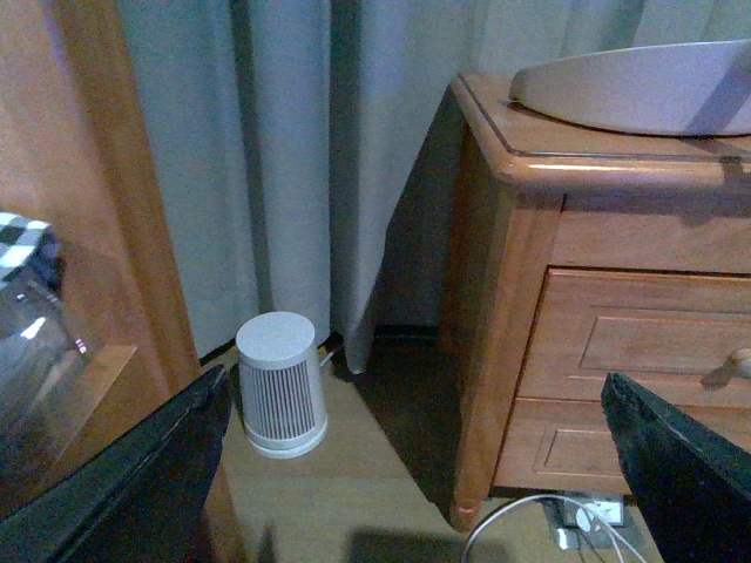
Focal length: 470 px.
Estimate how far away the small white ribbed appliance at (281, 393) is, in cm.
74.0
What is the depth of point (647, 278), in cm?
36.9
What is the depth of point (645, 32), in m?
0.57
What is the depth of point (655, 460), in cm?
8.5
